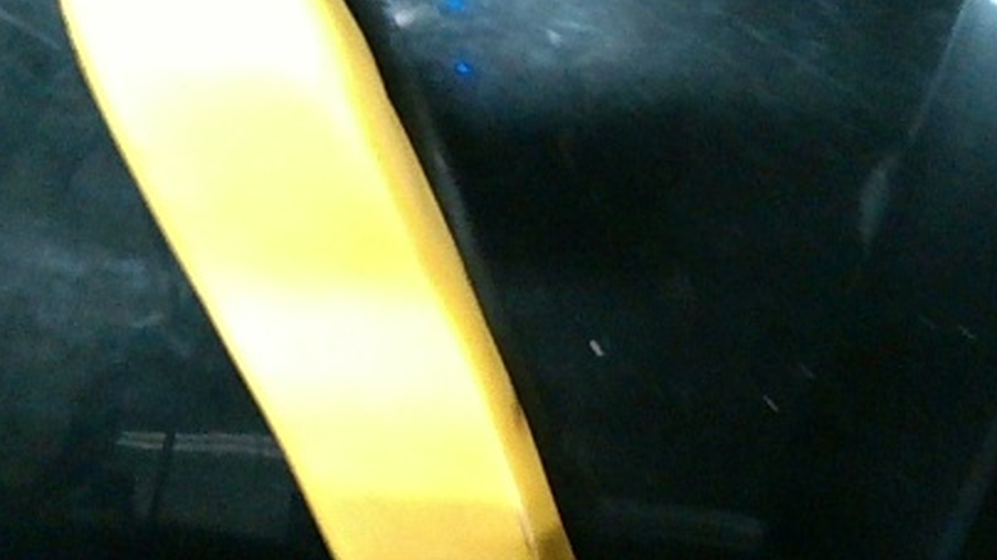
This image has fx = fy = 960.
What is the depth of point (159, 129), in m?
0.133
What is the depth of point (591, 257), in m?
0.187
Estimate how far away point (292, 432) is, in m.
0.159
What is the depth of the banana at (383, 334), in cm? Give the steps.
Physical size ≈ 4.0 cm
Endpoints: (254, 397), (474, 291)
Size in the image = sqrt((474 - 254)^2 + (397 - 291)^2) = 244 px
Distance from the camera = focal length * physical size / size in the image = 960 * 4.0 / 244 = 15.7 cm
